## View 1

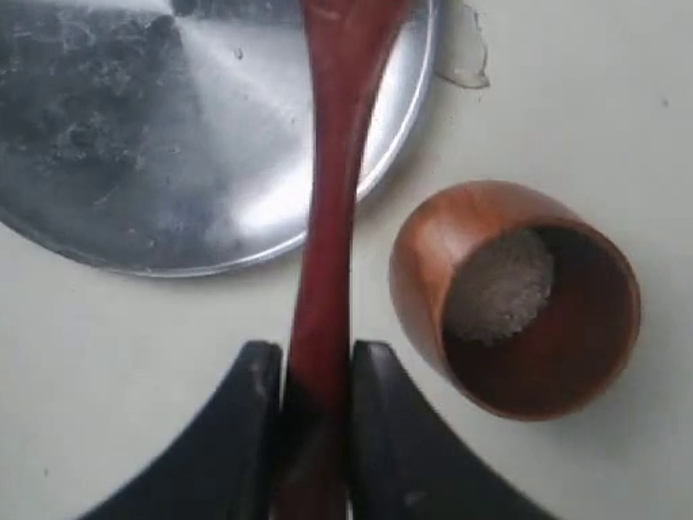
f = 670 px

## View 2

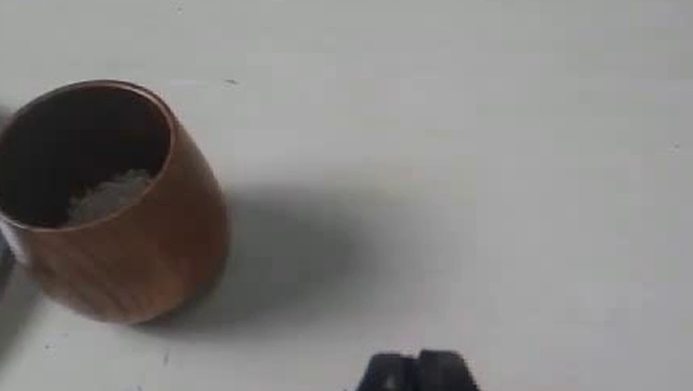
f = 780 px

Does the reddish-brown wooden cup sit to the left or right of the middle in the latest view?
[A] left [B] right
[A] left
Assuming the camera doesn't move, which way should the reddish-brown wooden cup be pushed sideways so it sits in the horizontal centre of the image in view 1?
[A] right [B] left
[B] left
